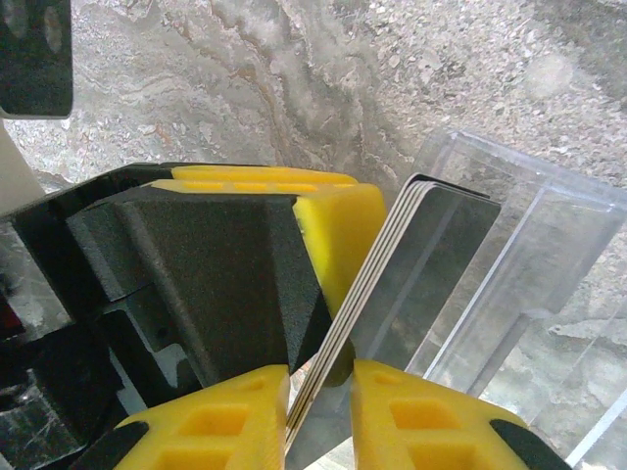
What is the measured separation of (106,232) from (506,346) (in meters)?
0.118

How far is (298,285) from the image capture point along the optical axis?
3.46 inches

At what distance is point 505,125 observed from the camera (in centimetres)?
11.6

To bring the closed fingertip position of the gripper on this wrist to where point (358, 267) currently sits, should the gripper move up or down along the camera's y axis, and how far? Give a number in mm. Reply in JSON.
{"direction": "up", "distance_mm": 27}

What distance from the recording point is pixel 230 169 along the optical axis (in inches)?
4.93

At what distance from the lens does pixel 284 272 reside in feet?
0.283

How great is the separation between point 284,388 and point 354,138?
0.305ft

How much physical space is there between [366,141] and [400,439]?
0.104 metres

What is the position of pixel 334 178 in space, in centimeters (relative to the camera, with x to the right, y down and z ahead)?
(0.6, -1.8, 12.4)

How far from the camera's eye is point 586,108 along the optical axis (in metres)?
0.105

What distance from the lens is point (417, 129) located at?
0.130 metres

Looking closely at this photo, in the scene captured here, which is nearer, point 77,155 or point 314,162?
point 314,162

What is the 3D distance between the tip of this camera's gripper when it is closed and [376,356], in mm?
15

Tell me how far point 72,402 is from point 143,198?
41 millimetres

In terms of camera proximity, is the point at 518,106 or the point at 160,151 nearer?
the point at 518,106

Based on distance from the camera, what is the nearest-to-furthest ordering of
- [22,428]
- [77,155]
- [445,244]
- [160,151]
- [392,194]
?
[22,428]
[445,244]
[392,194]
[160,151]
[77,155]

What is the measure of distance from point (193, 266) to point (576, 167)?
0.107 metres

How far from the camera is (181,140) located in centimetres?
18.9

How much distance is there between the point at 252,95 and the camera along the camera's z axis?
6.48 inches

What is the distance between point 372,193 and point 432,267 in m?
0.028

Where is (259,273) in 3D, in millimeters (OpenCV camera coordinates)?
(-12, 8, 85)

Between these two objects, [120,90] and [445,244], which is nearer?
[445,244]

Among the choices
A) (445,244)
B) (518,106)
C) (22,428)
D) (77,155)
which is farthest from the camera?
(77,155)

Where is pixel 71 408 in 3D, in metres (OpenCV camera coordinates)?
(-0.045, 0.032, 0.070)

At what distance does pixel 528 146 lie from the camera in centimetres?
11.3

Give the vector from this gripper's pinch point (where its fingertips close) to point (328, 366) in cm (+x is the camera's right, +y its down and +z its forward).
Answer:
(0.2, -0.7, -1.0)

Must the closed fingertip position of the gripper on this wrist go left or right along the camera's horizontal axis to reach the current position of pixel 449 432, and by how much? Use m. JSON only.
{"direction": "right", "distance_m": 0.020}
